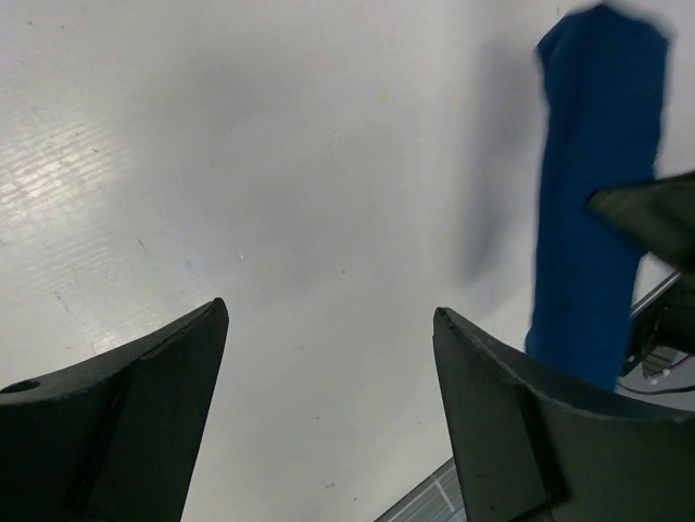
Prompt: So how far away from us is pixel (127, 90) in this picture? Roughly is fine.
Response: 28 cm

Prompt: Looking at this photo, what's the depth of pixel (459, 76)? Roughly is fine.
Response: 38 cm

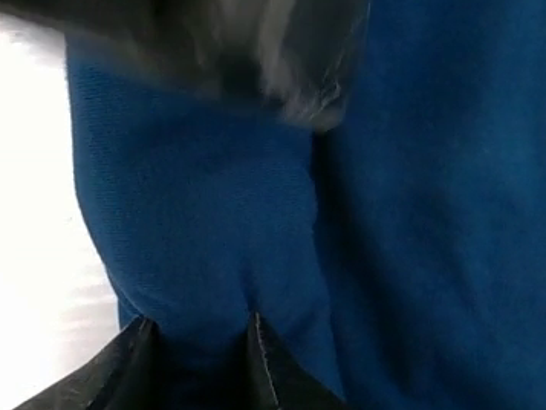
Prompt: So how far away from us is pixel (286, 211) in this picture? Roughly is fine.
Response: 14 cm

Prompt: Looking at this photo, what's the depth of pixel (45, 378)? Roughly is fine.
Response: 17 cm

